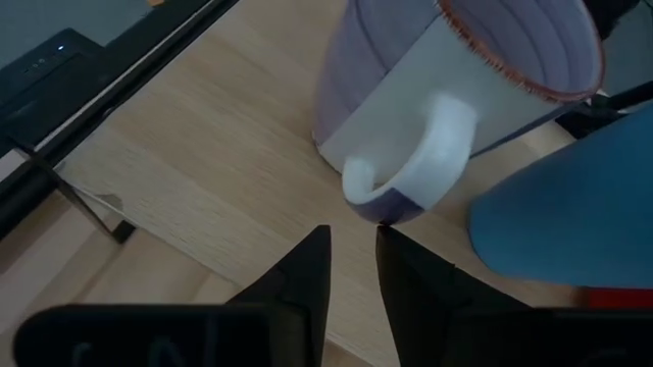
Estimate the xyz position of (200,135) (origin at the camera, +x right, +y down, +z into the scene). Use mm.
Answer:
(-59, -24, 153)

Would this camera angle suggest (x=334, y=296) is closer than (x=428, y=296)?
No

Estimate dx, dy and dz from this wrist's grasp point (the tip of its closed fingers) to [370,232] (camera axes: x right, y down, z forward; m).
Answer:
(0.012, 0.005, 0.066)

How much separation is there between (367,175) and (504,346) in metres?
0.083

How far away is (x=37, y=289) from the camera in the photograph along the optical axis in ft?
0.737

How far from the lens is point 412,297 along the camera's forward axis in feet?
0.245

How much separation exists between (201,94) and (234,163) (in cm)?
3.8

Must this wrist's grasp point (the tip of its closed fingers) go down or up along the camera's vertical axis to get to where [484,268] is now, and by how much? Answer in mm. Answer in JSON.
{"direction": "down", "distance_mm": 31}

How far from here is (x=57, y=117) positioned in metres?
0.106

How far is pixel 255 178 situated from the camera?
0.517 ft

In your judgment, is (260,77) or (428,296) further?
(260,77)

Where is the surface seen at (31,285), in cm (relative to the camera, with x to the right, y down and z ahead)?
(-20.4, 6.8, 22.4)

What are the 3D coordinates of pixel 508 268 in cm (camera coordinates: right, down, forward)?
(10.3, 4.7, 18.7)

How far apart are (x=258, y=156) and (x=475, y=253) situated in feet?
0.466

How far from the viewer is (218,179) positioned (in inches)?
5.91

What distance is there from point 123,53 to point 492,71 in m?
0.125

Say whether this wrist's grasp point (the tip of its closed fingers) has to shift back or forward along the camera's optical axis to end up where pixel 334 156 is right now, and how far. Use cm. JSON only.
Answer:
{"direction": "forward", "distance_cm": 4.2}

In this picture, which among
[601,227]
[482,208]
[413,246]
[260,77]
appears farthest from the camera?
[482,208]

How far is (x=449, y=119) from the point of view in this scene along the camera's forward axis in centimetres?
8.8

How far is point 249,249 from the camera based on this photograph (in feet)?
0.481

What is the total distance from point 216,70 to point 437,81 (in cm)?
11.9

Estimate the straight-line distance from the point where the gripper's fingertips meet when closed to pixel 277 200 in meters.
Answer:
0.062

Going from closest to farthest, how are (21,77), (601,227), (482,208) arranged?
(601,227) → (482,208) → (21,77)

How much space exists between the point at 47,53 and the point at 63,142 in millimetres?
677

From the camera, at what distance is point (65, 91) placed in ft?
0.355

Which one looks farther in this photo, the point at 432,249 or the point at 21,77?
the point at 21,77

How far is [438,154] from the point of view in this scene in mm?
85
